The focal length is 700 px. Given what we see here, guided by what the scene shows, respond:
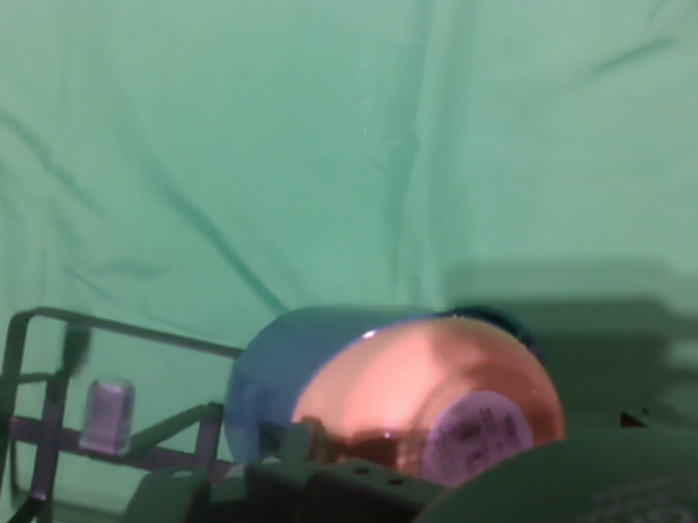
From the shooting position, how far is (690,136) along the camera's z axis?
0.309 m

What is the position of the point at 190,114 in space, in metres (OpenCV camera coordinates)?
(-0.073, -0.068, 0.326)

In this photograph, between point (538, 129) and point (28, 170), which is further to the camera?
point (28, 170)

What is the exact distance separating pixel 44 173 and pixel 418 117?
0.178 metres

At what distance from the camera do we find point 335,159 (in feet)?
1.056

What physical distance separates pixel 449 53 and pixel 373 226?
8.4 cm

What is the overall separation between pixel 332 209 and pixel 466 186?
6.2 cm

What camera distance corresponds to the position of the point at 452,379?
187 millimetres

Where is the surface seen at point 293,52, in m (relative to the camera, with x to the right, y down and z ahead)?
(-0.025, -0.095, 0.320)

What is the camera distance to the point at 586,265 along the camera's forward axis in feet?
1.042

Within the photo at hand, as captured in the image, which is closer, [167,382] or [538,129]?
[538,129]

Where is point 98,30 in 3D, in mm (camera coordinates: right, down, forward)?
(-116, -107, 326)

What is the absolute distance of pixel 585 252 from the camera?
317mm

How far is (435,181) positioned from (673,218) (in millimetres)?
106

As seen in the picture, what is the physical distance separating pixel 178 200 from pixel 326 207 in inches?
2.75

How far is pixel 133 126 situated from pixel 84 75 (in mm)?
33

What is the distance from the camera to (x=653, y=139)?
1.019 ft

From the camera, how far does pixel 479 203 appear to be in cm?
31.8

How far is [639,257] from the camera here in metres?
0.316

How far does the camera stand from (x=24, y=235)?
0.337 metres

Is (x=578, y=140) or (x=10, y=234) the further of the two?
(x=10, y=234)
